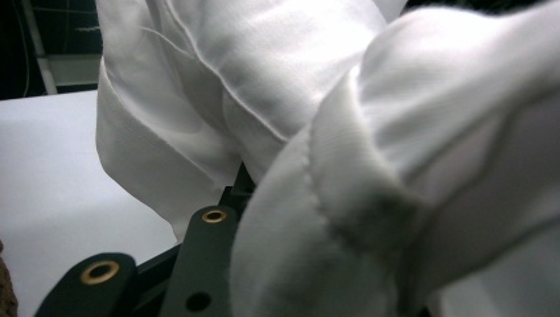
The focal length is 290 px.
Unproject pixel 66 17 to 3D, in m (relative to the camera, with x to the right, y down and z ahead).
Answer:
(-0.979, -0.647, 1.304)

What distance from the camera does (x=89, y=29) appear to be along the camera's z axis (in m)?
1.383

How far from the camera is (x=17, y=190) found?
23.6 cm

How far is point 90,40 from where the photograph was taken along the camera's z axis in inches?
54.96

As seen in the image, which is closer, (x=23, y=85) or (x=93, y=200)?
(x=93, y=200)

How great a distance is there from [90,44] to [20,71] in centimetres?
32.3

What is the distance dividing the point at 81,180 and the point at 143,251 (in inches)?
4.25

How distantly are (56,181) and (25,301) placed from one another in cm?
11.8

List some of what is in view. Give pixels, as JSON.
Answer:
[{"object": "cloth", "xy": [342, 132]}]

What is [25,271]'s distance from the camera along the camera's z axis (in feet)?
0.598

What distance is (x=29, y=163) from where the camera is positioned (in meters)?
0.267

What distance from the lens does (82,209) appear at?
9.11 inches

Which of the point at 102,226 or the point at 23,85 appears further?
the point at 23,85

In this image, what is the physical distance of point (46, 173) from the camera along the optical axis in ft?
0.852

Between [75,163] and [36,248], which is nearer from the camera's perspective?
[36,248]

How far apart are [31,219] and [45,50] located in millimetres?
1470

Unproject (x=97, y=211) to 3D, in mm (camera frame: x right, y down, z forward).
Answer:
(-149, 43, 231)

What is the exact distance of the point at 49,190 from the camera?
24.2cm
